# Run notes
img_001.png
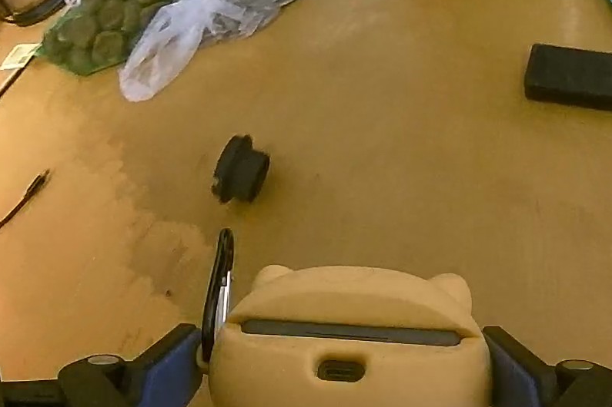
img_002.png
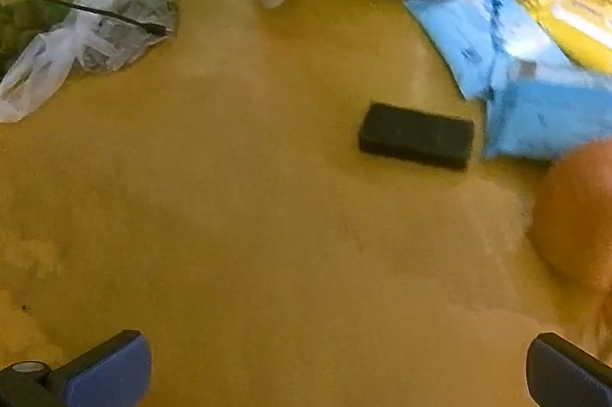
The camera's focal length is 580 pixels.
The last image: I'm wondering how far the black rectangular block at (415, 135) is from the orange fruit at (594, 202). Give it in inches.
Best guess: 4.9 inches.

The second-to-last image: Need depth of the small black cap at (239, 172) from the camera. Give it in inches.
I'd say 12.4 inches.

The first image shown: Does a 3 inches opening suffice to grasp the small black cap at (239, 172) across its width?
yes

